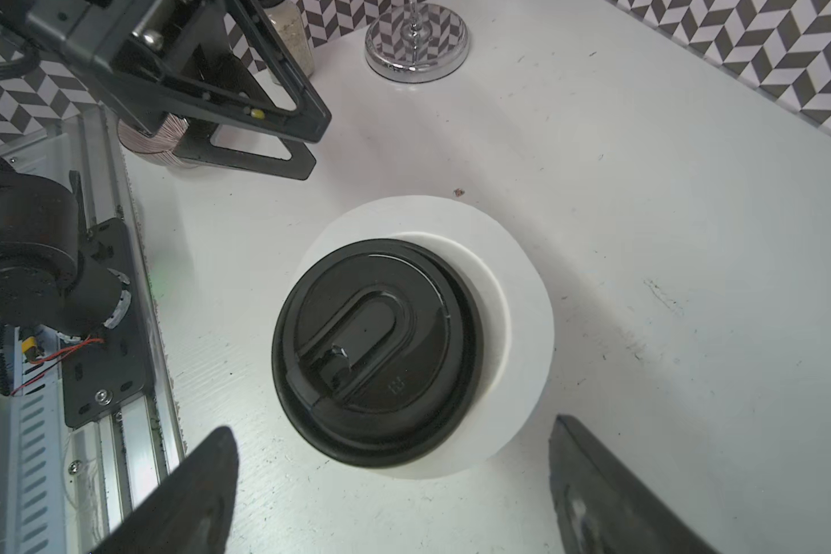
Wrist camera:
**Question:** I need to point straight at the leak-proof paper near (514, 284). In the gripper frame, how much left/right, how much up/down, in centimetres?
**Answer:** right: 8 cm, down: 3 cm

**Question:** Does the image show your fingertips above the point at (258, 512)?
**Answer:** yes

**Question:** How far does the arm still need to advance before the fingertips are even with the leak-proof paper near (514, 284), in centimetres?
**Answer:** 11 cm

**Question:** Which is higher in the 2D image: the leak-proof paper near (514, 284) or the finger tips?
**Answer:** the leak-proof paper near (514, 284)

